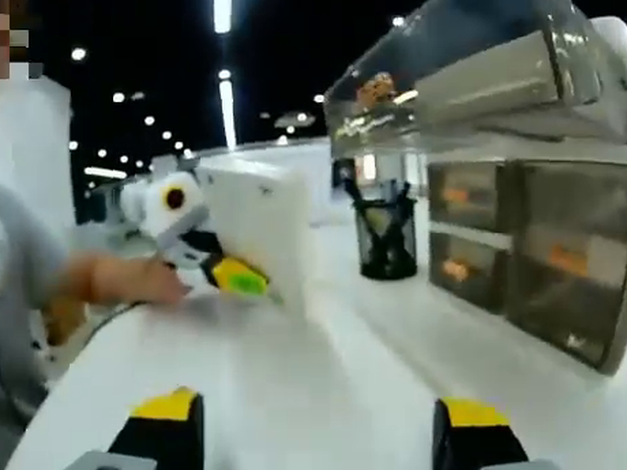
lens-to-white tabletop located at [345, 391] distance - 162 mm.
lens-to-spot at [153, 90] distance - 3315 mm.
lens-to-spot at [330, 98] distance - 216 mm.
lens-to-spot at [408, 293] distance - 302 mm.
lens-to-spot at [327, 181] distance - 856 mm.
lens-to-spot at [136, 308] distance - 345 mm.
